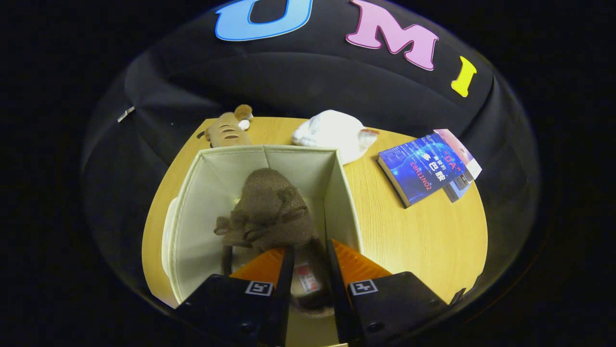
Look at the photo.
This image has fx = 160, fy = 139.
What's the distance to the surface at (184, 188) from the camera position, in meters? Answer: Roughly 0.141 meters.
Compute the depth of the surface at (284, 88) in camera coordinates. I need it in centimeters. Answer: Roughly 43.8 centimeters.
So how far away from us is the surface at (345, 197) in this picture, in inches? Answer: Roughly 6.4 inches.
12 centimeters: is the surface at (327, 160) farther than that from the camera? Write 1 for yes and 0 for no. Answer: 1
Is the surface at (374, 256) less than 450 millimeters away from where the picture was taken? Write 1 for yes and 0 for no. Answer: 1
